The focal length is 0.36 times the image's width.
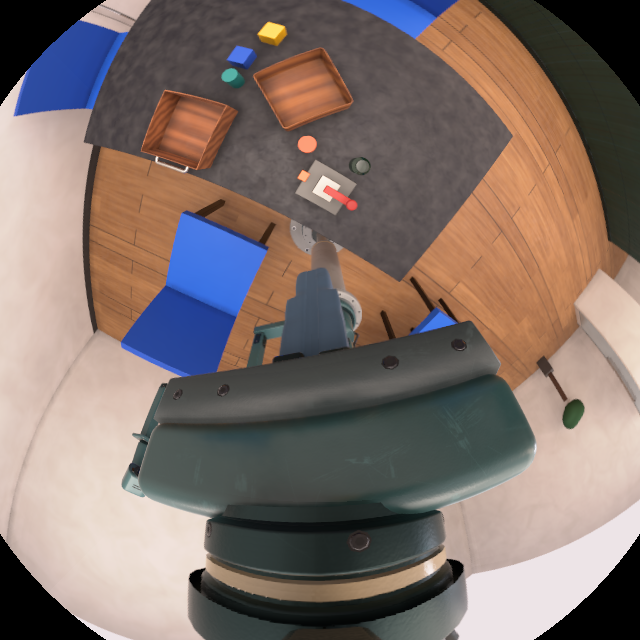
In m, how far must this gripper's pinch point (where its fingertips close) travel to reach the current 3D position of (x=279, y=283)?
1.51

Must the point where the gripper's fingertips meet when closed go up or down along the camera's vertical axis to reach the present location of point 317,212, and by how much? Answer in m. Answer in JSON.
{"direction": "up", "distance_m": 0.280}

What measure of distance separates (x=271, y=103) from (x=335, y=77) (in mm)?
175

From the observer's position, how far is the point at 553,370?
7.281 ft

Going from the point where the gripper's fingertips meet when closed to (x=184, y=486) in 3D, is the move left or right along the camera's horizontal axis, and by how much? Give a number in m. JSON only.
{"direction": "left", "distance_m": 0.031}

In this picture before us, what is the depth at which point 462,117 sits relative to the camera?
0.40 metres

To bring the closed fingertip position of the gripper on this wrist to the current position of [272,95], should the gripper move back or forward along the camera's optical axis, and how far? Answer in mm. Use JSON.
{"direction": "forward", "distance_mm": 234}

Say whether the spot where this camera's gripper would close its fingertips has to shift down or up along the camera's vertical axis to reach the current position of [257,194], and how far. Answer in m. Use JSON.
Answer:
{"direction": "up", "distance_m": 0.326}

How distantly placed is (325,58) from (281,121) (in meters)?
0.21

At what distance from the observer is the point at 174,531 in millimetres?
1069

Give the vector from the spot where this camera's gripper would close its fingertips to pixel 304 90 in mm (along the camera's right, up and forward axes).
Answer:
(-36, 556, 230)

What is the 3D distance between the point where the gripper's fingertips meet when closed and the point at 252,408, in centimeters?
10.5

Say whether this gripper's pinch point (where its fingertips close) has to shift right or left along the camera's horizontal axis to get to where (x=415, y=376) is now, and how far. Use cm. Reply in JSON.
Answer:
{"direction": "right", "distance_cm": 2.7}

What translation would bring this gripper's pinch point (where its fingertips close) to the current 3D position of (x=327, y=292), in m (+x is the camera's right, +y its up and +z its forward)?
(0.007, -0.010, -0.034)

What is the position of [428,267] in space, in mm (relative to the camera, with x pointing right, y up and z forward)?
(797, 385, 1547)

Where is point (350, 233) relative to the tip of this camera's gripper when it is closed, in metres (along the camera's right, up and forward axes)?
(0.093, 0.232, 0.501)

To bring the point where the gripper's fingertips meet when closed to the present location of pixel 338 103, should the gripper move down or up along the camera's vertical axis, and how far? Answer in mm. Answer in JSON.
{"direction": "up", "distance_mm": 527}

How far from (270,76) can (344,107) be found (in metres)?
0.22

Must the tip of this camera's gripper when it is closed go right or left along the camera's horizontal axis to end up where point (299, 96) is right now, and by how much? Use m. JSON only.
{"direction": "left", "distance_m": 0.049}

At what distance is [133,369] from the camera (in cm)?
188.1
